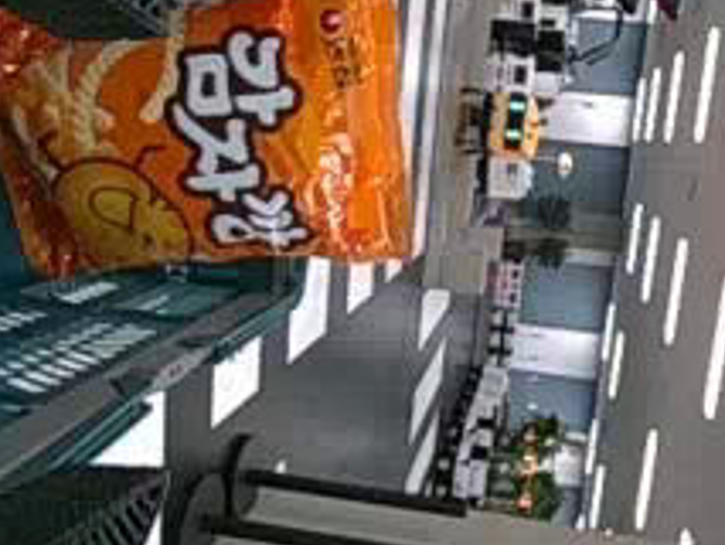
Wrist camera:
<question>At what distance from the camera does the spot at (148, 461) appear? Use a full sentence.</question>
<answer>Looking through the camera, the spot at (148, 461) is about 0.65 m away.</answer>
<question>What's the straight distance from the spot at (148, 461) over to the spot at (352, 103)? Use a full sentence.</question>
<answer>From the spot at (148, 461) to the spot at (352, 103) it is 0.40 m.</answer>
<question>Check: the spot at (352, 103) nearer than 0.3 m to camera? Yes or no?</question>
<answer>No.</answer>
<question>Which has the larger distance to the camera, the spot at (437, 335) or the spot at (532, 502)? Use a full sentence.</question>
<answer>Comparing the spot at (437, 335) with the spot at (532, 502), the object at greater depth is the spot at (532, 502).</answer>
